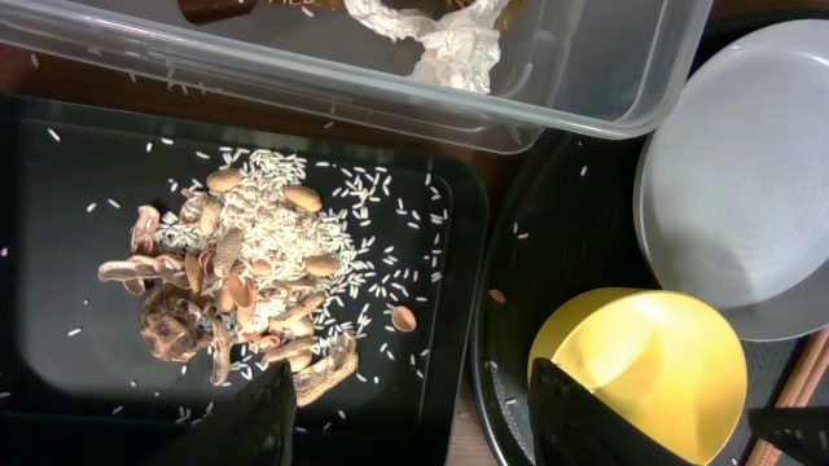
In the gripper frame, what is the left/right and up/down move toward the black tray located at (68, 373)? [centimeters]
19.5 cm to the left; 10.2 cm down
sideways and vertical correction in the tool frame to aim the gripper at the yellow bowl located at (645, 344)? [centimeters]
14.9 cm to the right; 11.0 cm down
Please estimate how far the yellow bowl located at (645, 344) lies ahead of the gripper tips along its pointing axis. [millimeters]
140 mm
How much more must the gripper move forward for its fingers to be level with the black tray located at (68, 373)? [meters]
0.105 m
